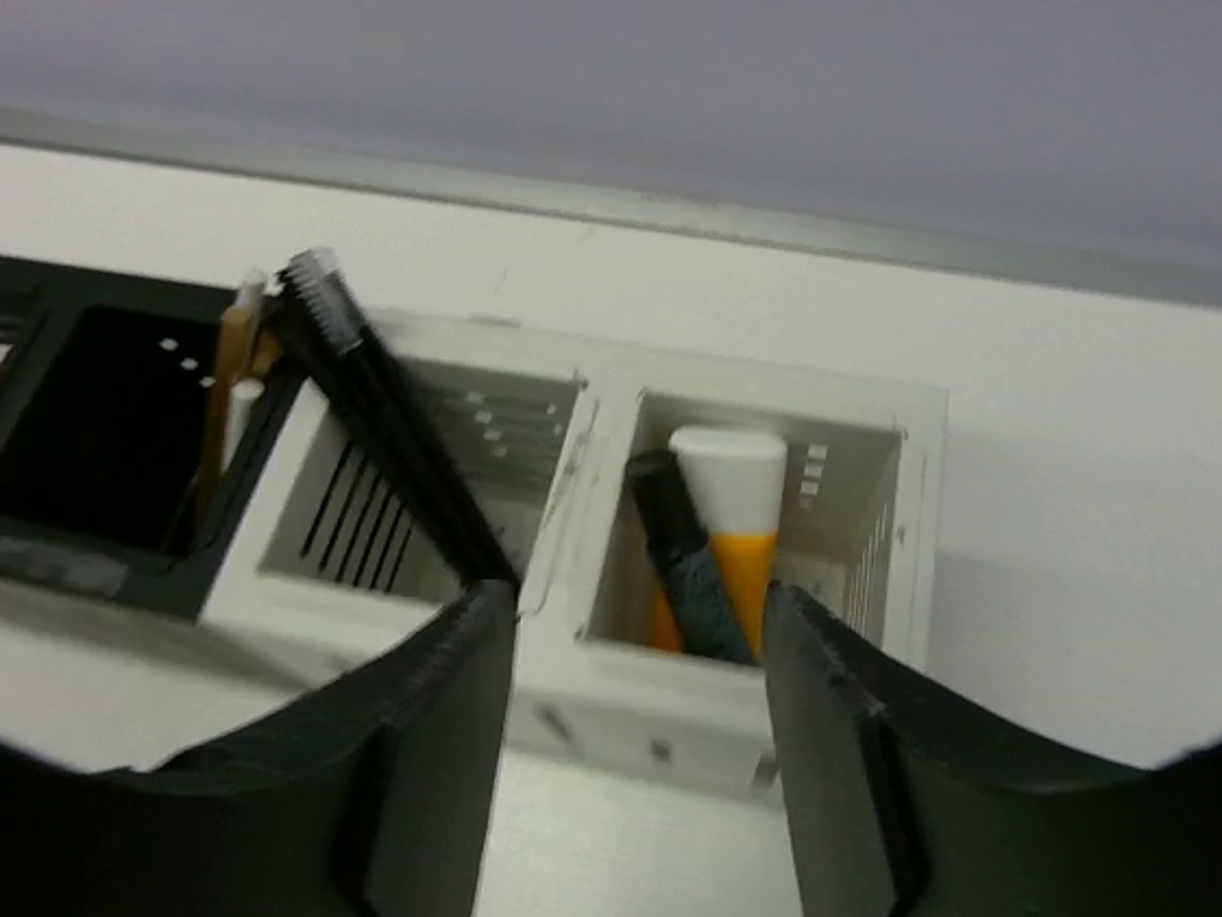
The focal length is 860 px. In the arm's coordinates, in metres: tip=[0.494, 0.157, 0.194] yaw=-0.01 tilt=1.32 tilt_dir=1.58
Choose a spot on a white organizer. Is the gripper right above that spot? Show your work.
White organizer: pixel (905, 506)
Going straight down, the gripper lands at: (658, 690)
Gap right in the picture ≈ 0.067 m
Gap up in the picture ≈ 0.048 m
Picture right, in the arm's axes = (cos(yaw), sin(yaw)) = (cos(-0.01), sin(-0.01)) = (1.000, -0.010)
Picture up, in the arm's axes = (-sin(yaw), cos(yaw)) = (0.010, 1.000)
Move = gap right × picture right + gap up × picture up = 0.067 × (1.000, -0.010) + 0.048 × (0.010, 1.000) = (0.067, 0.047) m
Goal = tip + move = (0.494, 0.157) + (0.067, 0.047) = (0.561, 0.204) m
Distance to move = √(0.067² + 0.047²) = 0.082 m
Lined up (within 0.02 m)? 0.082 ≥ 0.02, so no
